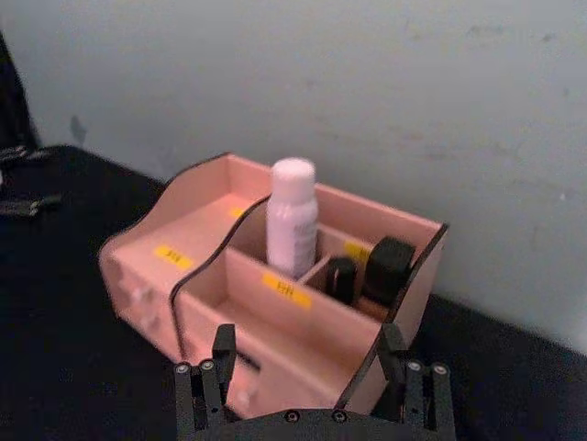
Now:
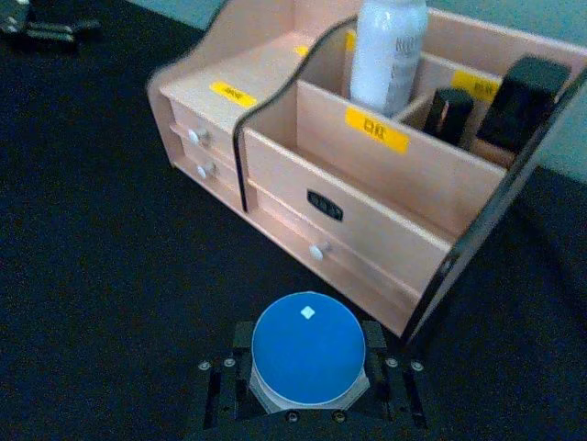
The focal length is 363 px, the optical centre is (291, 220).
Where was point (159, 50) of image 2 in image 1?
[114, 201]
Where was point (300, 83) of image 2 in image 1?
[227, 251]
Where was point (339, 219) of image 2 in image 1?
[260, 370]
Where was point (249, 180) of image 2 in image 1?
[185, 332]
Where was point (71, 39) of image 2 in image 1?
[35, 212]
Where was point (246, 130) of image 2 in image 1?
[182, 292]
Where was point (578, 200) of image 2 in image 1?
[466, 327]
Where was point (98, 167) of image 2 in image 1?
[45, 320]
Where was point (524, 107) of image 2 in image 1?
[385, 278]
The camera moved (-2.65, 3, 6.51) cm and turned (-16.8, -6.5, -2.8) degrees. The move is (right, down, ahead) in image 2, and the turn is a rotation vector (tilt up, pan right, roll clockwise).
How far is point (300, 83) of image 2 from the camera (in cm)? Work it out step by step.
Same point in image 1: (227, 251)
Lens distortion: small
Corrected for the turn = (227, 251) rotated by (16.8, 6.5, 2.8) degrees = (269, 141)
Shift in y = 141 − 83 = 58 px
Pixels from centre = 141 − 220 = -79 px
Depth = (focal length × move down − pixels from centre × move ahead) / shift = (363 × 3 − (-79) × 6.51) / 58 = (1089 − (-514.29)) / 58 = 1603.29 / 58 = 27.6 cm
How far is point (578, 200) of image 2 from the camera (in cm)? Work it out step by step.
Same point in image 1: (466, 327)
Lens distortion: small
Corrected for the turn = (466, 327) rotated by (16.8, 6.5, 2.8) degrees = (507, 230)
Shift in x = 507 − 578 = -71 px
Pixels from centre = 507 − 291 = 216 px
Depth = (focal length × move right − pixels from centre × move ahead) / shift = (363 × (-2.65) − 216 × 6.51) / (-71) = (-961.95 − 1406.16) / (-71) = -2368.11 / (-71) = 33.4 cm
